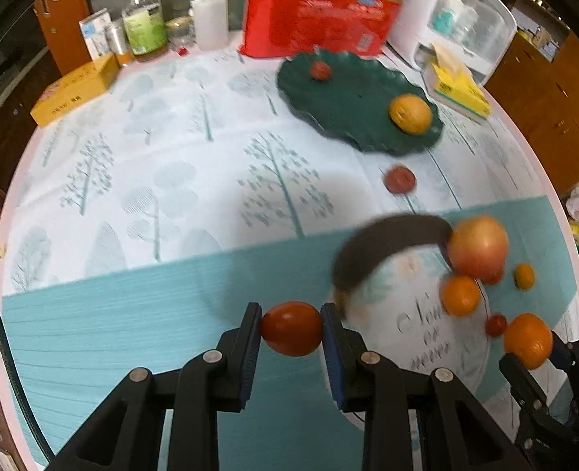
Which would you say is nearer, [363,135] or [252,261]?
[252,261]

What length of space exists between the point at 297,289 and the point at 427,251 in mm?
139

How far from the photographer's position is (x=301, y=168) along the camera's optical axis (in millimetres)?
243

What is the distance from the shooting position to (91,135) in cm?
24.7

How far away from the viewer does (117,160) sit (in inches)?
9.09

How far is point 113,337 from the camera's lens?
6.31 inches

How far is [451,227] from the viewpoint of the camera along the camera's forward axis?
215mm

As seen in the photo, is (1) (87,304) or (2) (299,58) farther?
(2) (299,58)

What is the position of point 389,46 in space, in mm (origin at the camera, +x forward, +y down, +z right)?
(435, -462, 242)

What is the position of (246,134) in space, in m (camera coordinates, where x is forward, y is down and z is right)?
(0.257, -0.113, -0.047)

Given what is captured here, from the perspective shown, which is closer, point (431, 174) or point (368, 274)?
point (368, 274)

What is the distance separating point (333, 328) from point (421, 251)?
0.564 feet

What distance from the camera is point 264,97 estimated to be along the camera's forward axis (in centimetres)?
28.8

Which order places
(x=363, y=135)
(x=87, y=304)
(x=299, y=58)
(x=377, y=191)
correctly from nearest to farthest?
(x=87, y=304) < (x=377, y=191) < (x=363, y=135) < (x=299, y=58)

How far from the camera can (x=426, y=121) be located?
0.824 ft

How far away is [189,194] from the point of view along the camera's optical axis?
0.722 ft

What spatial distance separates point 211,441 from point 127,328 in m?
0.173

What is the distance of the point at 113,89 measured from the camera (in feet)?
0.961

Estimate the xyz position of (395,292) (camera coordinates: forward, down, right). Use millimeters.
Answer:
(202, 49, 95)

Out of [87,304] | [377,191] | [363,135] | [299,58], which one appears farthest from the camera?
[299,58]

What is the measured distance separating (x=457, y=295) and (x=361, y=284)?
92mm

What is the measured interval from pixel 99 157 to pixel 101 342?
0.719 ft

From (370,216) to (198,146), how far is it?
0.194 meters
